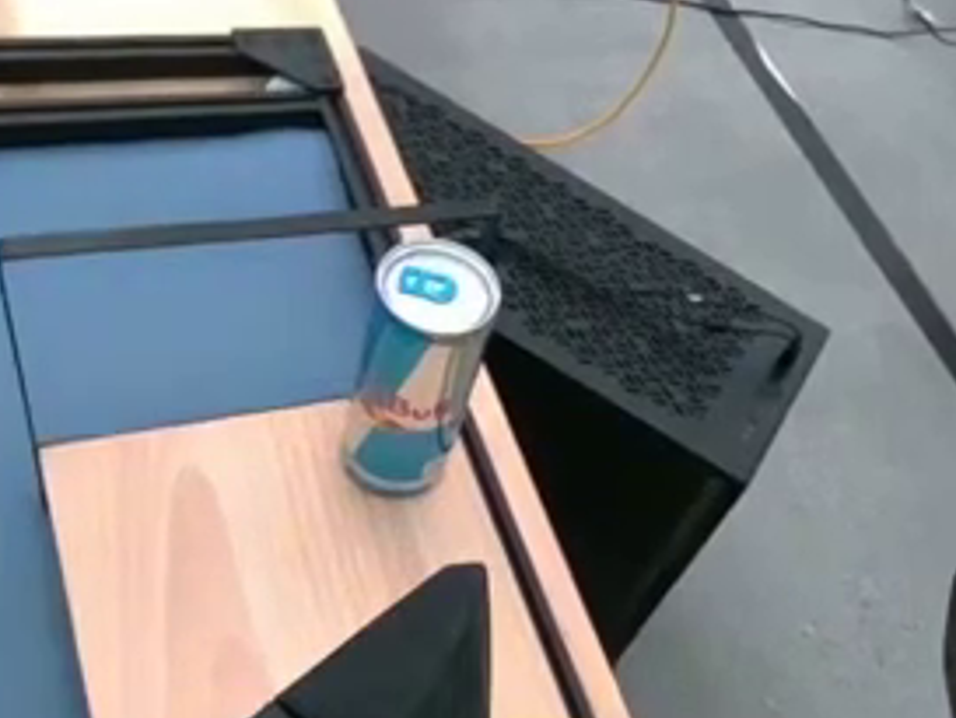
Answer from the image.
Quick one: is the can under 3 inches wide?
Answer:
Yep.
